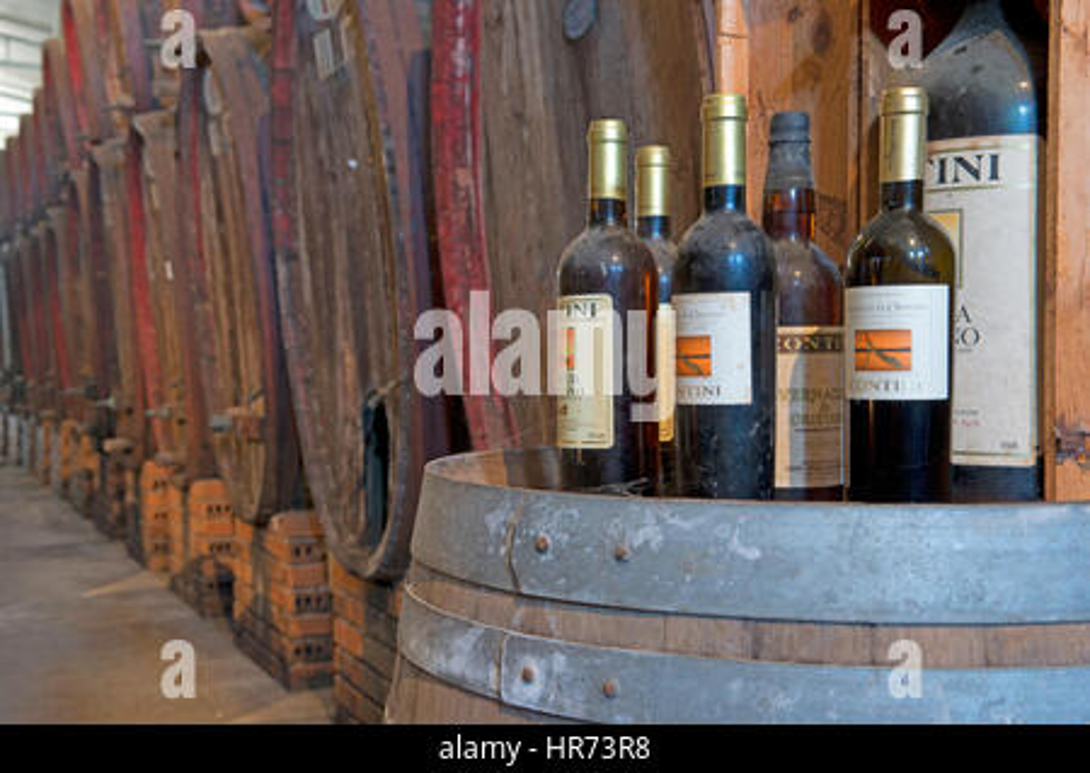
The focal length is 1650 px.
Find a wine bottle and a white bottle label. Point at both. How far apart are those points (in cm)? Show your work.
Wine bottle: at (899, 325), depth ≈ 124.1 cm
White bottle label: at (991, 291), depth ≈ 134.4 cm
Difference across the image ≈ 10.2 cm
Depth difference = 134.4 − 124.1 = 10.3 cm
Total distance = √(difference across the image² + depth difference²) = √(10.2² + 10.3²) = 14.5 cm
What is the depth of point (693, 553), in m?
1.134
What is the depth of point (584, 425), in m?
1.346
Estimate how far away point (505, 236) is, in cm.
187.8
